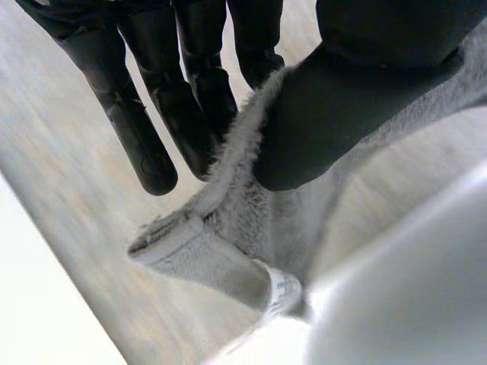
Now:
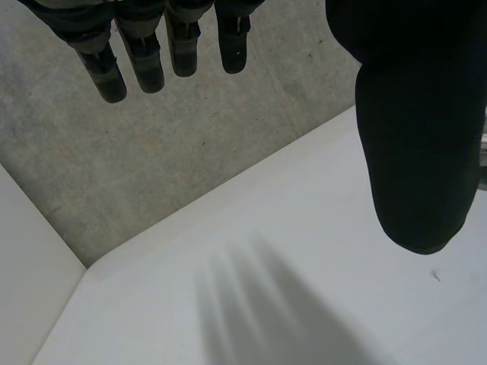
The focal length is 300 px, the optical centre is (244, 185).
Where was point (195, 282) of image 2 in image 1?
out of view
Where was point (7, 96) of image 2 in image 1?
[87, 217]
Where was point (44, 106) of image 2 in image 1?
[120, 223]
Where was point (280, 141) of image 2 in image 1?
[365, 238]
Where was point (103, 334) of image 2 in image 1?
out of view
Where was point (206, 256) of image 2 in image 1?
out of view
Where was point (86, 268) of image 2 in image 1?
out of view
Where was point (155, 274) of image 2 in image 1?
out of view
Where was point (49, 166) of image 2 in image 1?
[121, 285]
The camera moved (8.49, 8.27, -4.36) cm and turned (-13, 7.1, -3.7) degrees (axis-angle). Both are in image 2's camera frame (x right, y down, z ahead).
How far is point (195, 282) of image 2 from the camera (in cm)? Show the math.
Match in image 1: out of view, so can't triangulate
Depth ≈ 33.4 cm
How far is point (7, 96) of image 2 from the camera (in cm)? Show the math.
Match in image 1: (87, 217)
Lens distortion: small
Without the rotation = (87, 217) rotated by (13, -7.1, 3.7) degrees = (35, 136)
Parallax in y = 136 - 96 = 40 px
Pixels from centre = 136 - 185 = -49 px
Depth = (focal length * move down - pixels from centre * move ahead) / parallax = (300 * 8.27 - (-49) * (-4.36)) / 40 = (2481 - 213.64) / 40 = 2267.36 / 40 = 56.7 cm
